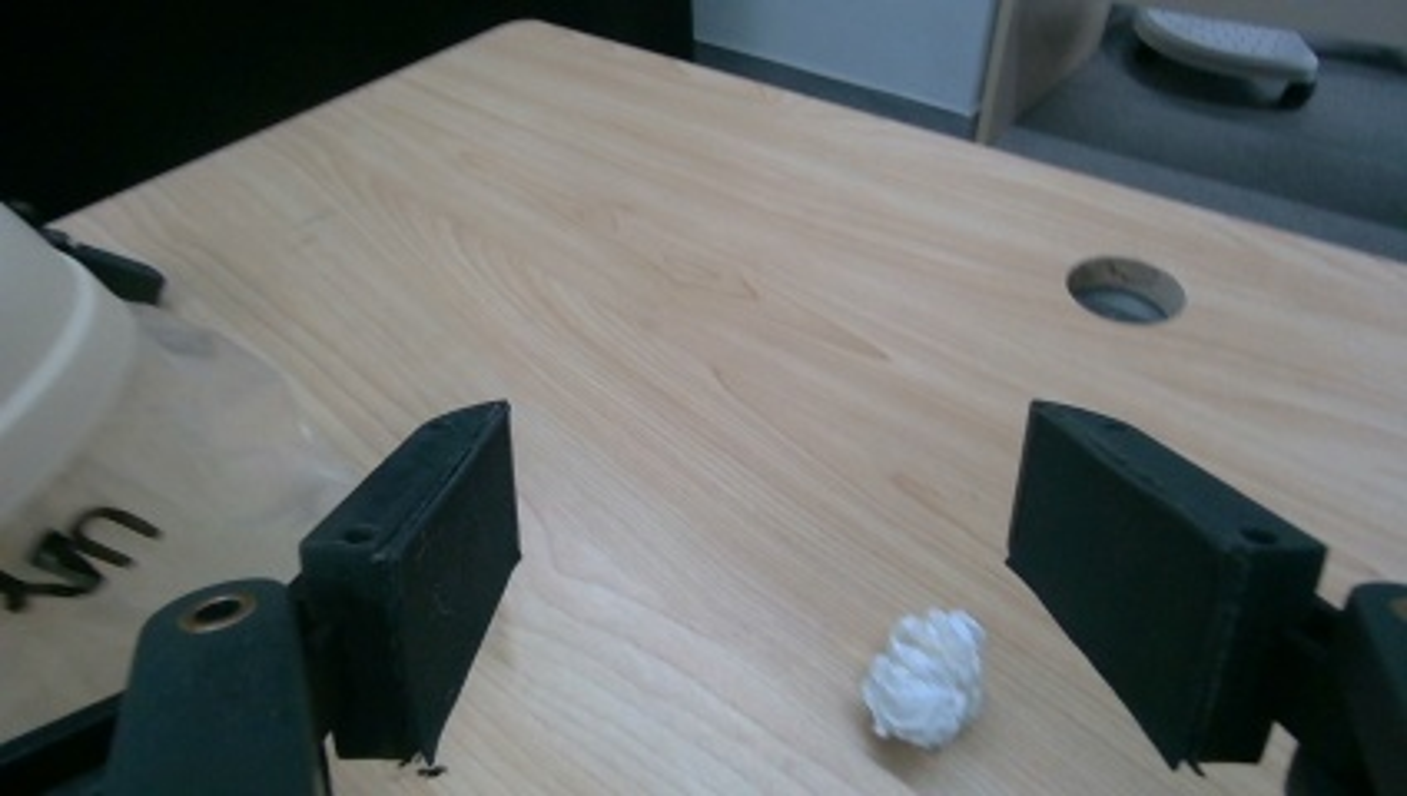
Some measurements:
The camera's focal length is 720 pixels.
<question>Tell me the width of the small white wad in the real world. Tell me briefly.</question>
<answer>The small white wad has a width of 3.2 cm.</answer>
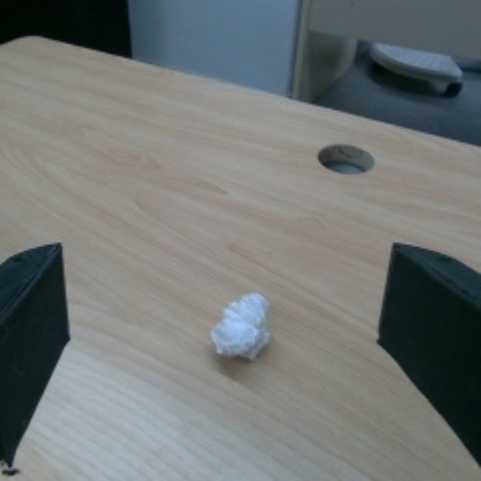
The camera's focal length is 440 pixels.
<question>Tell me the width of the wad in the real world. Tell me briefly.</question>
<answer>The wad has a width of 2.8 cm.</answer>
